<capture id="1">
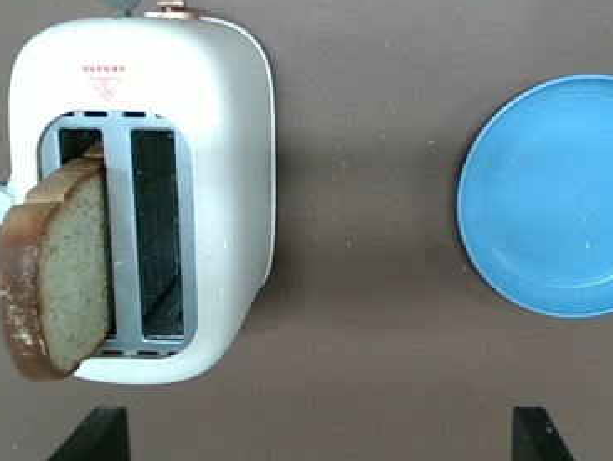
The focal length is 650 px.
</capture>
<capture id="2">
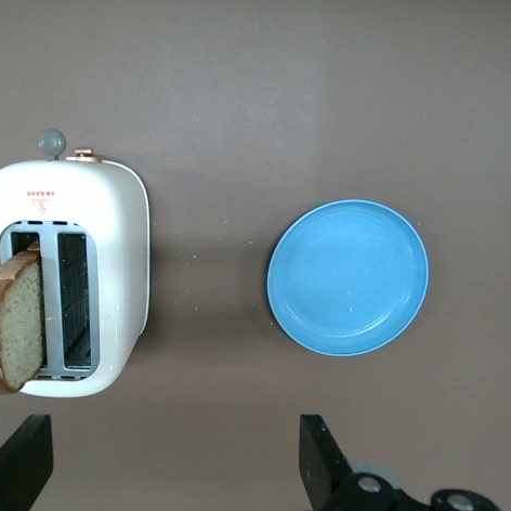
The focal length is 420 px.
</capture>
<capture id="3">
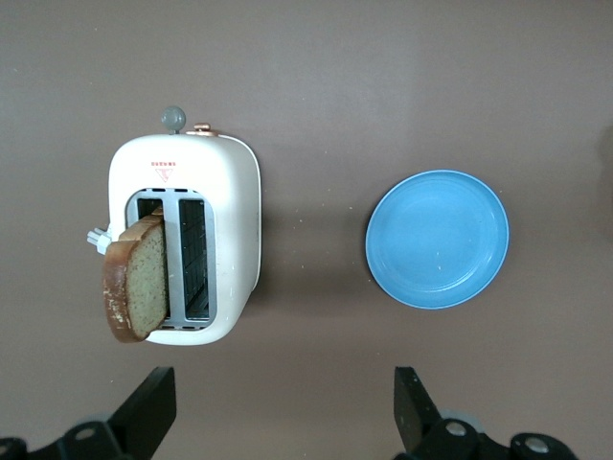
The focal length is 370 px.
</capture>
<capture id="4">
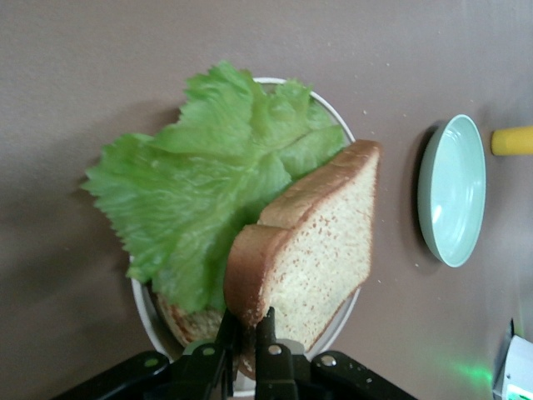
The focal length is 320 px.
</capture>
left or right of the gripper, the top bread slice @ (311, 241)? right
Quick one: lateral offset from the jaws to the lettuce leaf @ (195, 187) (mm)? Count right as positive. -23
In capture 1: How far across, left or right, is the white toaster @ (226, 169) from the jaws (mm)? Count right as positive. -70
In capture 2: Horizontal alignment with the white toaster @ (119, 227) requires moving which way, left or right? left
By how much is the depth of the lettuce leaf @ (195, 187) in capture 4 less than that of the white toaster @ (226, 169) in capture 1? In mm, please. 232
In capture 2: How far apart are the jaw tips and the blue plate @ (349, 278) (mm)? 418
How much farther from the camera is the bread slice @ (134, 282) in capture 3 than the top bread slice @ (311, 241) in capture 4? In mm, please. 155
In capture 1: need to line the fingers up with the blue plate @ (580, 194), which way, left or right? right
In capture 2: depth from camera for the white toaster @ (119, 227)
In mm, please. 373
